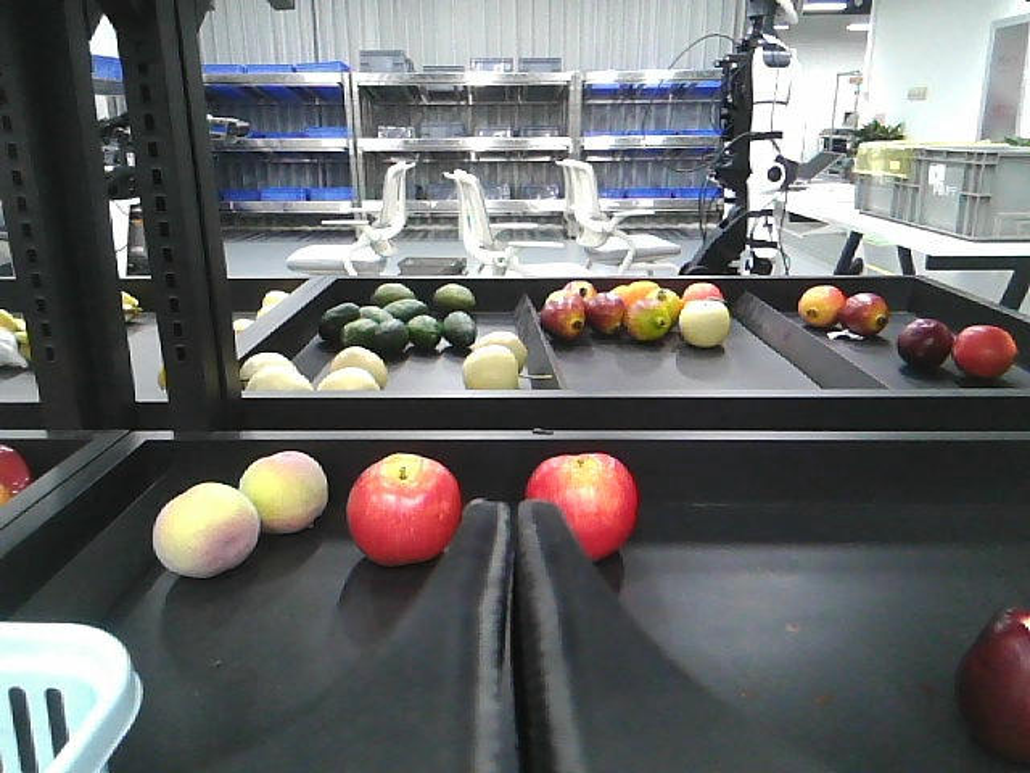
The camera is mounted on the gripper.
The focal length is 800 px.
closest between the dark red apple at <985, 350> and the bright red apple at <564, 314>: The dark red apple.
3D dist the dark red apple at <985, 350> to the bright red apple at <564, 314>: 0.6m.
